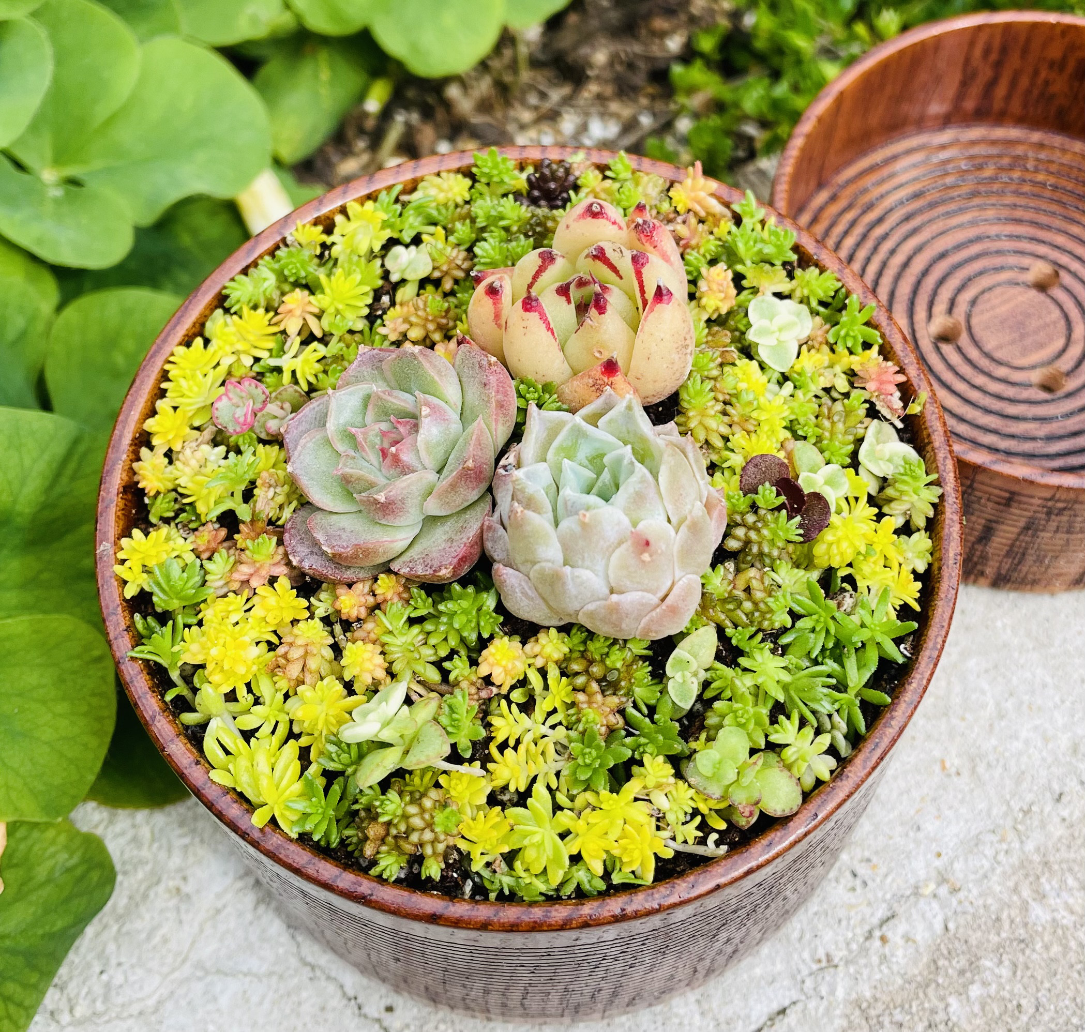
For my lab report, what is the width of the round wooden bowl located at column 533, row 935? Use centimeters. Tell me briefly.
17.3 centimetres or so.

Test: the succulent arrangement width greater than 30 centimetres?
no

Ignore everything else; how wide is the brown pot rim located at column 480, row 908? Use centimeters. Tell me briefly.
Looks like 16.6 centimetres.

